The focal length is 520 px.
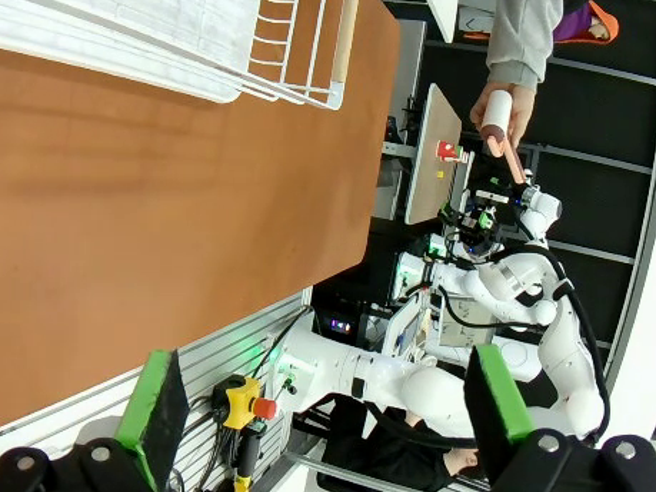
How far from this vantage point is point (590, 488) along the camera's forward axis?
3.88 inches

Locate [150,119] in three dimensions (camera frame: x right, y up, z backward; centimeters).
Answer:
(-16.5, 11.7, -45.4)

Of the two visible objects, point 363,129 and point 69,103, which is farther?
point 363,129

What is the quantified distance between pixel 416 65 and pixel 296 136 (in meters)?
3.298

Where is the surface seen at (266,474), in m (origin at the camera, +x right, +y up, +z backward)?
(-0.152, -0.574, -1.213)

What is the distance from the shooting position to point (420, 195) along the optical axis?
2.152m

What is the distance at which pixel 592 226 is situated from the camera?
3.567 metres

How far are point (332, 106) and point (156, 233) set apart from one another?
22.0cm

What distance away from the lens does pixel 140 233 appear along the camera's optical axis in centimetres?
48.1

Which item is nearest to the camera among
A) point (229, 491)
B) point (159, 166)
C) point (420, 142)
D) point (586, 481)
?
point (586, 481)

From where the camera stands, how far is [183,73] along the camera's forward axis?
480 millimetres

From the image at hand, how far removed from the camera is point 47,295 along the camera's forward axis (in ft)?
1.245

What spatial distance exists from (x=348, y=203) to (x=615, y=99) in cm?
324.3

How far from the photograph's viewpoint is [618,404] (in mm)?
3493

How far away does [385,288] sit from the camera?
6.777 feet

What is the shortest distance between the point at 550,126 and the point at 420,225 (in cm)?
173.7

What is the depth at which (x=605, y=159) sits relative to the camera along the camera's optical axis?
3.443 meters

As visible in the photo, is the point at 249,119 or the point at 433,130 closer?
the point at 249,119

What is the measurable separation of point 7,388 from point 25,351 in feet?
0.114

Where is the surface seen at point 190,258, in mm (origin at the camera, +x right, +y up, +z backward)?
(-156, -15, -575)

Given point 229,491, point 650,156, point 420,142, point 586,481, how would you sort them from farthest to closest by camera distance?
point 650,156 → point 420,142 → point 229,491 → point 586,481

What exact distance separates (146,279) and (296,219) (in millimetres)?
365

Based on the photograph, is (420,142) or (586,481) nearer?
(586,481)
